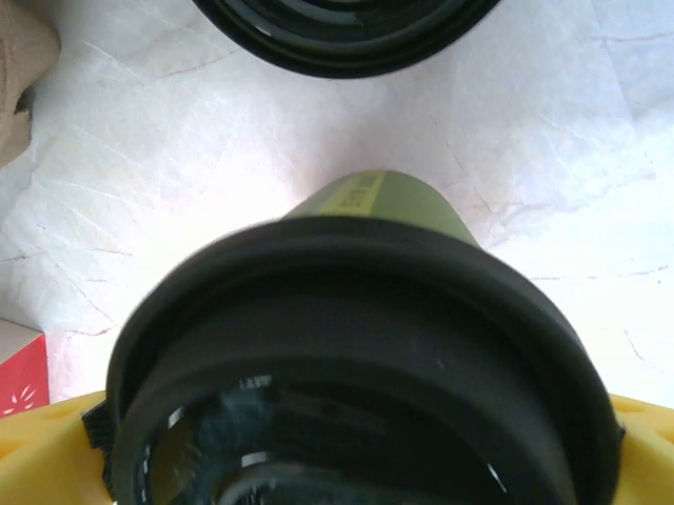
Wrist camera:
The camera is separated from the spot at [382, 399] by 2.1 in.
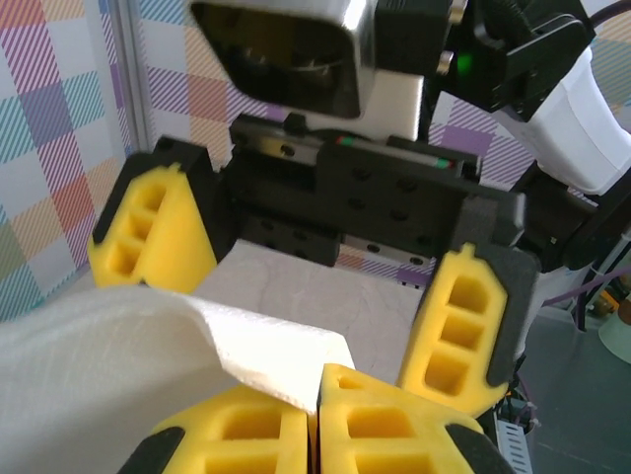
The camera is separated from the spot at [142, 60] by 31.3 in.
